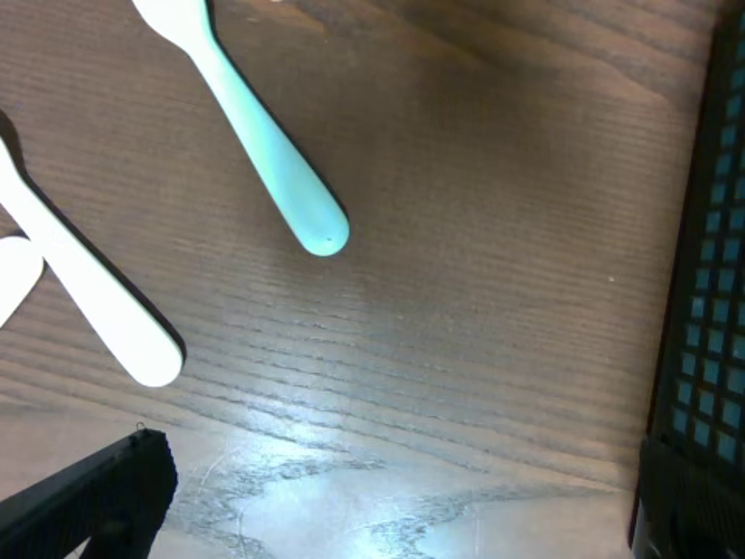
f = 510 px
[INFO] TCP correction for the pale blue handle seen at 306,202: Left: 40 millimeters / up: 7 millimeters
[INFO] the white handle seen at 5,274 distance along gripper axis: 117 millimeters
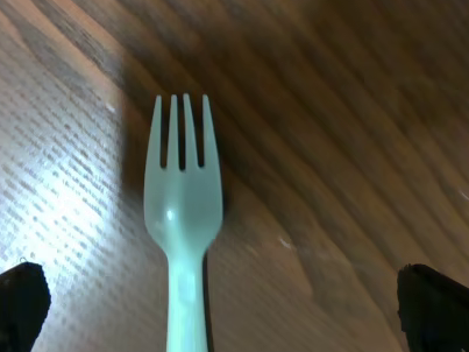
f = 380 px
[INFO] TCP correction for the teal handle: Left: 11 millimeters / down: 54 millimeters
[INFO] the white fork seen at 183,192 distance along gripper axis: 33 millimeters
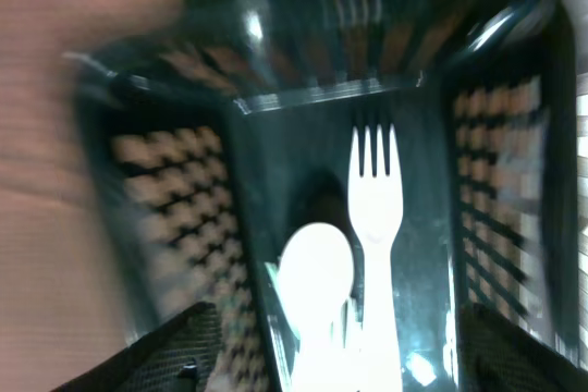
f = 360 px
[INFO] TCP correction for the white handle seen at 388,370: Right: 28 millimeters / down: 93 millimeters
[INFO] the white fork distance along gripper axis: 80 millimeters
